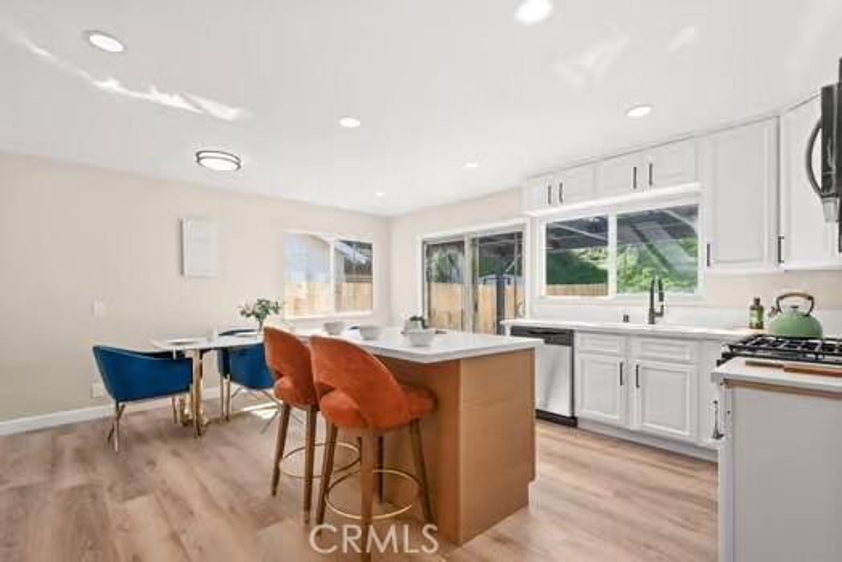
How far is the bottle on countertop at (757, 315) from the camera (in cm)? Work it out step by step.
Edges: (757, 297), (756, 329)
Actual size: about 23.5 cm
Apparent size = sqrt((757 - 756)^2 + (329 - 297)^2) = 32 px
Focal length: about 410 px
Depth = focal length * actual size / apparent size = 410 * 23.5 / 32 = 301.1 cm
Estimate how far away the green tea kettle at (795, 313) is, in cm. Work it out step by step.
Edges: (766, 328), (823, 328)
Actual size: about 28.5 cm
Apparent size = 823 - 766 = 57 px
Depth = focal length * actual size / apparent size = 410 * 28.5 / 57 = 205.0 cm
